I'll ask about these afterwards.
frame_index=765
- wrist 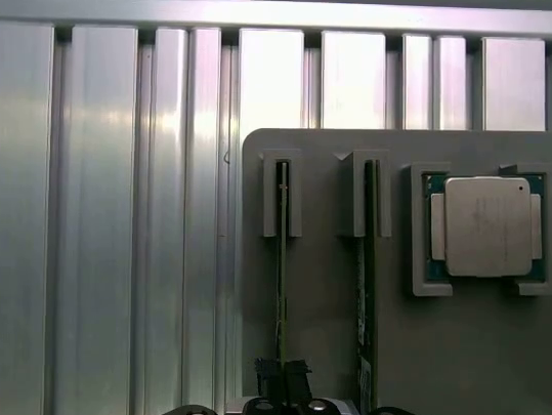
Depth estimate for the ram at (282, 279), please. Seen from the camera, the ram at (282, 279) lies at a depth of 163 mm.
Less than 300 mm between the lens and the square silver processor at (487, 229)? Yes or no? Yes.
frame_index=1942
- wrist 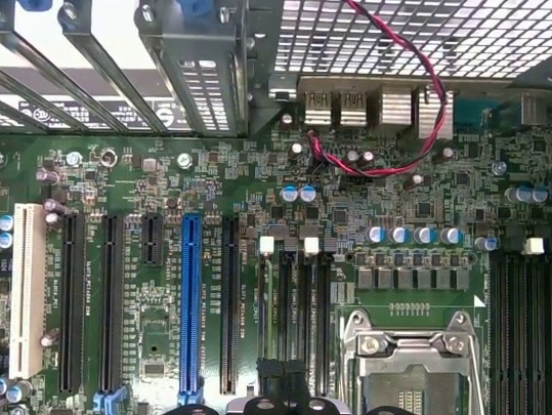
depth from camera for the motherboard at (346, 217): The camera sees the motherboard at (346, 217) at a depth of 219 mm.
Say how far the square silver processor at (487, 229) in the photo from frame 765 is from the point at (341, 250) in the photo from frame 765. The distance separating the square silver processor at (487, 229) in the photo from frame 765 and the point at (341, 250) in the photo from frame 765 is roughly 63 mm.
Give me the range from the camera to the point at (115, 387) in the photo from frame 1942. The depth at the point at (115, 387) in the photo from frame 1942 is 200 mm.
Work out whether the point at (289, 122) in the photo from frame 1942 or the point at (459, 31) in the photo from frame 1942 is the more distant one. Between the point at (289, 122) in the photo from frame 1942 and the point at (459, 31) in the photo from frame 1942, the object deeper in the scene is the point at (289, 122) in the photo from frame 1942.
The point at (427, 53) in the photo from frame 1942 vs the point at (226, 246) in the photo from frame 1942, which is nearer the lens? Looking at the point at (427, 53) in the photo from frame 1942 and the point at (226, 246) in the photo from frame 1942, what sits nearer the lens is the point at (427, 53) in the photo from frame 1942.
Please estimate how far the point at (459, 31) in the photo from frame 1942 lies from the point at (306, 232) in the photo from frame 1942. The Euclidean distance from the point at (459, 31) in the photo from frame 1942 to the point at (306, 232) in the photo from frame 1942 measures 111 mm.
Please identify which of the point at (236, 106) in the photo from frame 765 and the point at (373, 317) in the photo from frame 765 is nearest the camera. In the depth comparison of the point at (236, 106) in the photo from frame 765 and the point at (373, 317) in the photo from frame 765, the closer one is the point at (373, 317) in the photo from frame 765.
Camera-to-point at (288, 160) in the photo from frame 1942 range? The distance from the camera to the point at (288, 160) in the photo from frame 1942 is 219 mm.
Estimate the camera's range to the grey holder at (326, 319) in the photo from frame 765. The distance from the camera to the grey holder at (326, 319) in the photo from frame 765 comes out to 181 mm.
